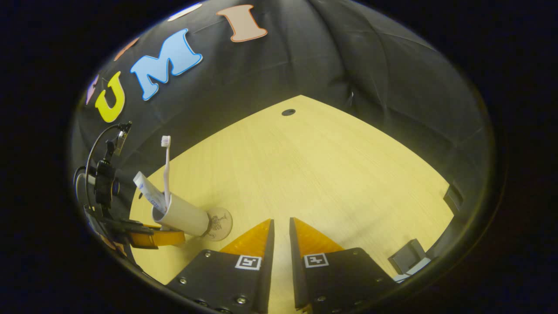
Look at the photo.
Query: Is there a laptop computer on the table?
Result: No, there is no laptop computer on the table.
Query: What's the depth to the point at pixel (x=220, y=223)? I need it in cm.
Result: 25.2 centimetres
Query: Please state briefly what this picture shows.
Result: The picture is a fisheye view of a light yellow table with a toothbrush standing in a cylindrical holder, seen from above a gripper with orange fingertips.
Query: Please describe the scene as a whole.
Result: A pale yellow table stands before dark drapery on which large colourful letters are displayed. A cylindrical holder containing a toothbrush is on the left side, near a dark mechanical device with an orange part. Two black gripper jaws with orange tips and square black-and-white markers extend into the foreground.
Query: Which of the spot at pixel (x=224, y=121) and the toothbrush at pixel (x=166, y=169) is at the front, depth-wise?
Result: The toothbrush at pixel (x=166, y=169)
